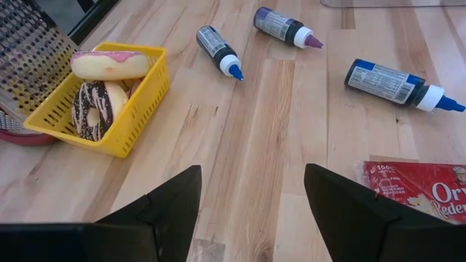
Operator: What's the approach distance from the fingertips to the purple nozzle at (311, 42)? Answer in cm.
Robot: 26.5 centimetres.
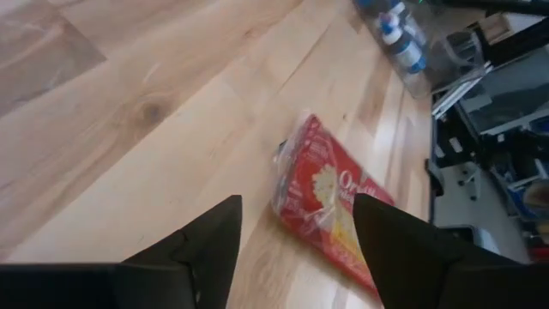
Operator: What's the approach distance from the fingertips to the snack bag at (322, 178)? Answer in cm.
Robot: 10.9 centimetres.
